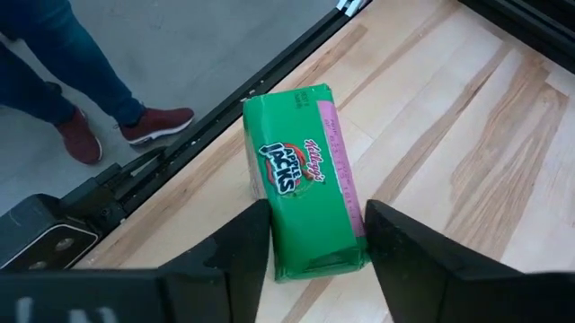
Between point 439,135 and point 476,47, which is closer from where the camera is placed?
point 439,135

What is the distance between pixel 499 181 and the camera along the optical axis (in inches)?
9.67

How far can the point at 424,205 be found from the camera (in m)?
0.234

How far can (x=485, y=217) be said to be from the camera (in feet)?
0.767

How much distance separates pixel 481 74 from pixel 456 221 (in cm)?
15.5

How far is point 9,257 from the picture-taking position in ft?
0.497

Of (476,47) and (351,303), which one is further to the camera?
(476,47)

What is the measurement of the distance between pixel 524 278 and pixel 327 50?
0.273 meters

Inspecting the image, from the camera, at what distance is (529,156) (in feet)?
0.840

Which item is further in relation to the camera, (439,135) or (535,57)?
(535,57)

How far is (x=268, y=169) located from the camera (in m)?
0.105

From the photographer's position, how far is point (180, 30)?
1.289 metres

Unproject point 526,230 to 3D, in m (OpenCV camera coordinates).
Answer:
(0.191, 0.054, 0.232)

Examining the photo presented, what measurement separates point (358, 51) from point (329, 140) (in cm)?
21.2

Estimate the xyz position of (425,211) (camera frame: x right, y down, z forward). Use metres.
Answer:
(0.109, 0.039, 0.233)

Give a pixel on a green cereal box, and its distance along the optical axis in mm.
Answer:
(305, 175), 103 mm

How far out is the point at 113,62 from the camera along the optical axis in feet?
3.962

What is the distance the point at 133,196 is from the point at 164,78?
1119 millimetres
